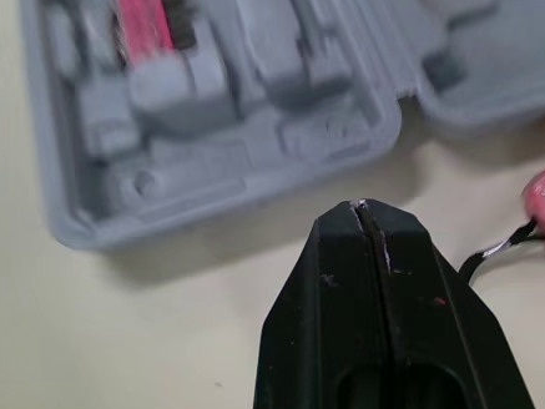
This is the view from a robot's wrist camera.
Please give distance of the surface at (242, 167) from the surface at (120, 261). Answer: about 5.2 cm
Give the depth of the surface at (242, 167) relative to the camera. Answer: about 17.1 cm
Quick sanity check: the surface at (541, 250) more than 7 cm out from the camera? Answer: yes
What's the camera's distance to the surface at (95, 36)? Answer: about 19.0 cm
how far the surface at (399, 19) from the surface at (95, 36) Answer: about 11.7 cm
